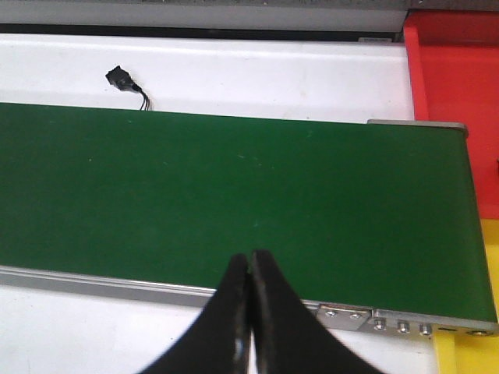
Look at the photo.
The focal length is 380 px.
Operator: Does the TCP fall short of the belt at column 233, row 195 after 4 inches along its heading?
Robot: yes
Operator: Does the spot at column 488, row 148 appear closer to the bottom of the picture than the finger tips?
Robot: No.
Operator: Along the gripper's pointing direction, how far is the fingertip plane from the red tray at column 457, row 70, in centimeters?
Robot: Around 34.1 centimeters forward.
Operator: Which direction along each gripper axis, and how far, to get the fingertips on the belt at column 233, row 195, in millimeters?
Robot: The fingertips will meet the belt at column 233, row 195 after a gripper-frame move of 15 millimeters to the left, 44 millimeters down and 170 millimeters forward.
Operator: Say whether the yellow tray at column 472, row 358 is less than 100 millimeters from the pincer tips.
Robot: no
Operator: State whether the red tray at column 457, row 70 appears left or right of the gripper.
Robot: Right, I think.
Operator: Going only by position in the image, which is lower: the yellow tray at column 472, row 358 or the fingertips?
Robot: The yellow tray at column 472, row 358 is lower in the image.
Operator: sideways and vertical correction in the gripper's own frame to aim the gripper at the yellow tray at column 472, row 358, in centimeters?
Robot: The gripper should go 16.4 centimeters to the right and 15.6 centimeters down.
